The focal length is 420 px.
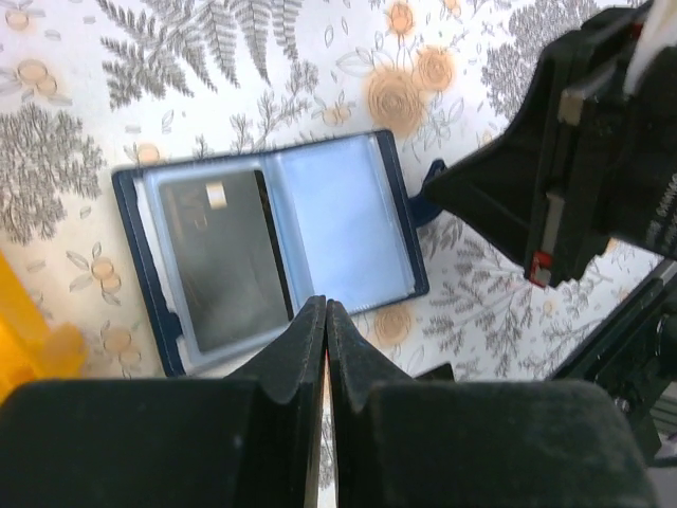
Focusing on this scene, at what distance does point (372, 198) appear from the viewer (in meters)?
0.247

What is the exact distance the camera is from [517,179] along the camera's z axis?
0.617 feet

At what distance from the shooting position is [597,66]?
0.136 metres

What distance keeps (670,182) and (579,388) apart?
13.9cm

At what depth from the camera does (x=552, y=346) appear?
320 mm

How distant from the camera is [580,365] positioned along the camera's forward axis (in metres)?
0.330

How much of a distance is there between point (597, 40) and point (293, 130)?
0.497ft

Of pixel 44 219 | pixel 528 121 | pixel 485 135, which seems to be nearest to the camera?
pixel 528 121

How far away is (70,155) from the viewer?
0.196 metres

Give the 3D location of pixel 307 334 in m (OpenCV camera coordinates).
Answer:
(-0.006, 0.019, 0.104)

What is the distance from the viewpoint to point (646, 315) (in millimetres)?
359

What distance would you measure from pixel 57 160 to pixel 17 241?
42 millimetres

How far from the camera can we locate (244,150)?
0.228 metres

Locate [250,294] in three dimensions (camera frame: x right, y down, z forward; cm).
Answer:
(-4.3, 2.0, 22.0)

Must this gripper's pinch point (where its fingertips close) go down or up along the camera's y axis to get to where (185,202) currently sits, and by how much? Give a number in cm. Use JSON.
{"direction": "up", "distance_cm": 4.6}

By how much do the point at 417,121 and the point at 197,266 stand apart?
168 mm

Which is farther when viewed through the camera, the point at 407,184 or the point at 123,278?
the point at 407,184

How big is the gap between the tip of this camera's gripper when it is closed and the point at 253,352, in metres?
0.094

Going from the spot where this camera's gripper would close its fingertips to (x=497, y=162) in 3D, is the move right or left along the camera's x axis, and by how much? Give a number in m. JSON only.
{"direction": "right", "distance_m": 0.079}

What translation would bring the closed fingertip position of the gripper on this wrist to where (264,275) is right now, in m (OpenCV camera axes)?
(-0.033, -0.008, 0.073)

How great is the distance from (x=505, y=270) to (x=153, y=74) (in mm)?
258

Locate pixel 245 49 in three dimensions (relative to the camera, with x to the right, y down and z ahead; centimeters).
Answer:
(-4.7, -11.6, 22.9)

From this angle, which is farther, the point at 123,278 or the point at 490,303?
the point at 490,303

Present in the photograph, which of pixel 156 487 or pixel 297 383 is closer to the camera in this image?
pixel 156 487

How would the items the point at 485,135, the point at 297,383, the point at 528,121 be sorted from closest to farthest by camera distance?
the point at 297,383 → the point at 528,121 → the point at 485,135

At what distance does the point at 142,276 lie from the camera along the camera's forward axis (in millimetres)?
200

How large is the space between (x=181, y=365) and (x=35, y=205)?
0.334 ft
